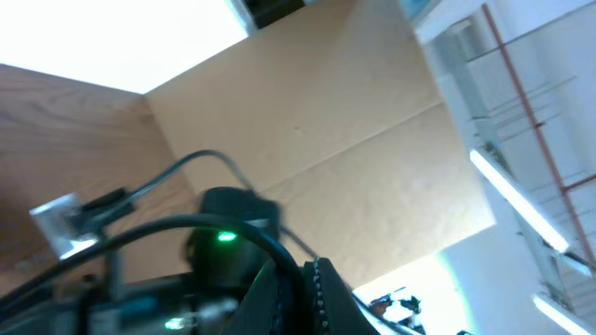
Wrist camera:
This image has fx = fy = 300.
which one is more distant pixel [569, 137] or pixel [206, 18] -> pixel [569, 137]
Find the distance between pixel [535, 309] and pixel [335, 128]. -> approx. 4.325 metres
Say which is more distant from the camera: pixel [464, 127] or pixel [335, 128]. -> pixel [464, 127]
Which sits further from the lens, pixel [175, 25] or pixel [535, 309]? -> pixel [535, 309]
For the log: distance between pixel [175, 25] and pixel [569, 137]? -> approx. 3.463 metres
